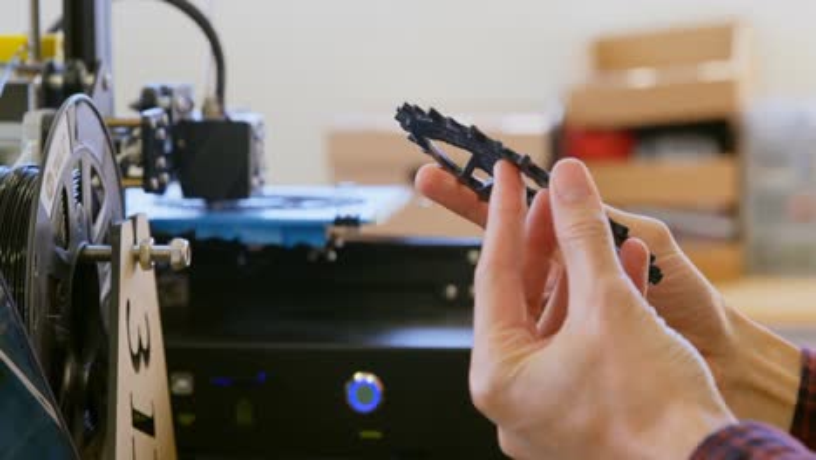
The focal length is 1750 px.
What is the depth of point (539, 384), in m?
0.79
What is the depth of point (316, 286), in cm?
115.3
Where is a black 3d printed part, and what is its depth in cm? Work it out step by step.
Pixel: (483, 161)
Endpoints: (400, 112), (661, 272)
Span in pixels = sqrt((661 - 400)^2 + (272 - 112)^2) = 306 px
Physical span ≈ 15.0 cm
Depth = focal length * physical span / span in pixels = 1750 * 15.0 / 306 = 85.8 cm
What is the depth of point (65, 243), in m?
0.91
